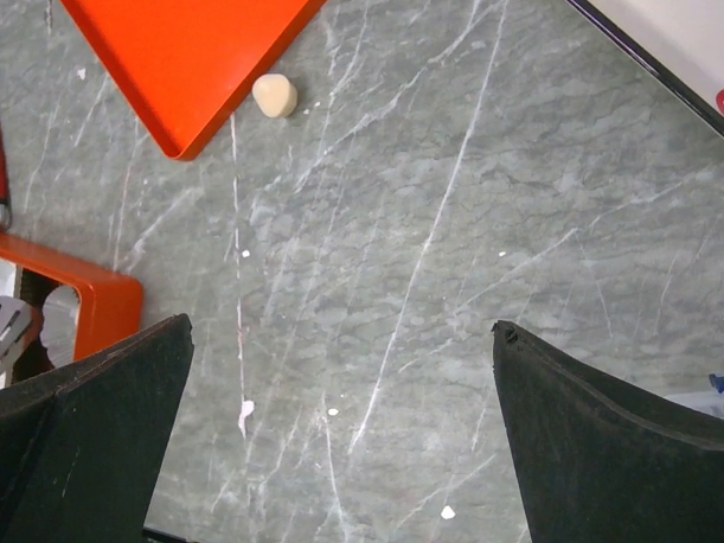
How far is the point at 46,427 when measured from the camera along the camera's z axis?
81mm

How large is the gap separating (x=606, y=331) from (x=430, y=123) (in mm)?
173

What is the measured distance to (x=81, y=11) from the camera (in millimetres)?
479

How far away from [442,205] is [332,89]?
121mm

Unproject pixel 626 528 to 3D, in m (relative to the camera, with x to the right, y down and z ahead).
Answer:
(0.038, 0.037, 0.075)

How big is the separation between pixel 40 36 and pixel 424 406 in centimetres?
51.9

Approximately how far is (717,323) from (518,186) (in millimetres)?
135

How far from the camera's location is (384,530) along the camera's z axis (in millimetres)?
378

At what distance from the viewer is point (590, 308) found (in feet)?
1.025

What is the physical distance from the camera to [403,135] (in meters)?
0.356

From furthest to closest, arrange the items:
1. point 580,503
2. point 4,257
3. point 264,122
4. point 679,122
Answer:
1. point 4,257
2. point 264,122
3. point 679,122
4. point 580,503

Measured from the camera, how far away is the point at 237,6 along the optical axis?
0.407 meters

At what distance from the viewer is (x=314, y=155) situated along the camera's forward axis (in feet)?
1.267

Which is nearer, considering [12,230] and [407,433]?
[407,433]

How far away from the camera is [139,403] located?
0.377 ft

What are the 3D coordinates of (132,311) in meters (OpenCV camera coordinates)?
(-0.207, 0.036, 0.461)

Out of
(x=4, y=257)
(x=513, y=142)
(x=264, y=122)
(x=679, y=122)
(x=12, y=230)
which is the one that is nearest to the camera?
(x=679, y=122)

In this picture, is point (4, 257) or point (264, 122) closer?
point (264, 122)

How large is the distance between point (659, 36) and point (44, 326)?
529mm

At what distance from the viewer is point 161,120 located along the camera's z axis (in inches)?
17.61

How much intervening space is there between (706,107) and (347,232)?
0.229m

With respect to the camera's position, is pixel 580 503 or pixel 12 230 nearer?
pixel 580 503

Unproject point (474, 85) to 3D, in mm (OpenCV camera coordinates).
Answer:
(73, -121, 334)
